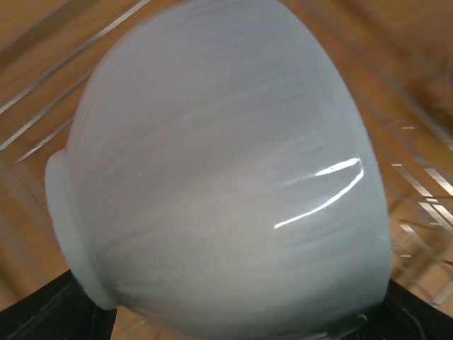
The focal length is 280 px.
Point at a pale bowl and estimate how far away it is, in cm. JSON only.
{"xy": [226, 177], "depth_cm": 5.0}
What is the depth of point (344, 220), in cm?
5.2
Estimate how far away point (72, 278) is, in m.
0.065
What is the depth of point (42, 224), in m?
0.282
